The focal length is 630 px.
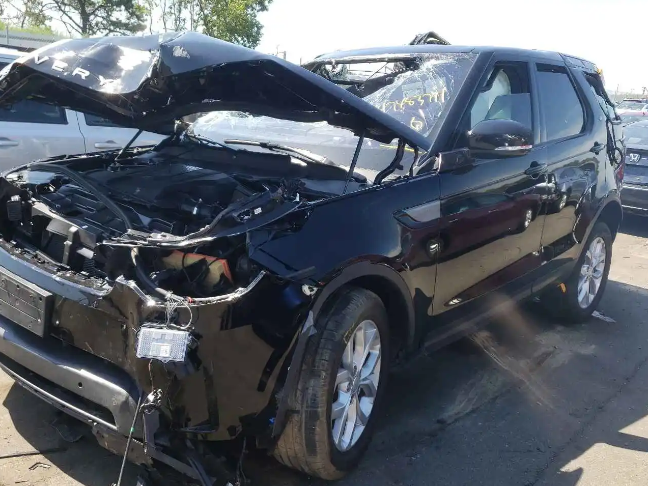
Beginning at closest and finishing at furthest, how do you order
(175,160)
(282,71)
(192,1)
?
1. (282,71)
2. (175,160)
3. (192,1)

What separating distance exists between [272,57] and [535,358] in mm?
3105

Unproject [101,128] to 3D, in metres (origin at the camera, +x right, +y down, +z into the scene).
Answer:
(-2.08, -1.07, 5.83)

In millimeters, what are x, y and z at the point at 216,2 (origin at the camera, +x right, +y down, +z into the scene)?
(-4548, -10168, 26687)

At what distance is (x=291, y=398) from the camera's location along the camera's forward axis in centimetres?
252

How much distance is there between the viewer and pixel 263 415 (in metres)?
2.42

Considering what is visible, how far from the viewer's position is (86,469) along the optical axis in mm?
2813

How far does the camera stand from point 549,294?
17.6 ft

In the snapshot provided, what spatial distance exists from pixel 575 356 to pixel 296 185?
2.97 m

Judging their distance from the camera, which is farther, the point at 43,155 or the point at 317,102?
the point at 43,155

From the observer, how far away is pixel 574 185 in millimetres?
4758

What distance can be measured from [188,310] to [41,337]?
0.78m

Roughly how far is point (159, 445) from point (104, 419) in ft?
0.92

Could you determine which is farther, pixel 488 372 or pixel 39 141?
pixel 39 141

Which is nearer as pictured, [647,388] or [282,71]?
[282,71]

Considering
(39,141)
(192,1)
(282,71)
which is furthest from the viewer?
(192,1)

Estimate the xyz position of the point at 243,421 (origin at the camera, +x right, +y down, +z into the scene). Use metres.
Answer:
(-0.31, 0.68, 2.39)

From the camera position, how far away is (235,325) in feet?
7.45

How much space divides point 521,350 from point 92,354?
3428 millimetres

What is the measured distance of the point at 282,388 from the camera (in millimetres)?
2451

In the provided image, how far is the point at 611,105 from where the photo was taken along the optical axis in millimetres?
5790

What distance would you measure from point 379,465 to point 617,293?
174 inches

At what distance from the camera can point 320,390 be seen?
2574 millimetres
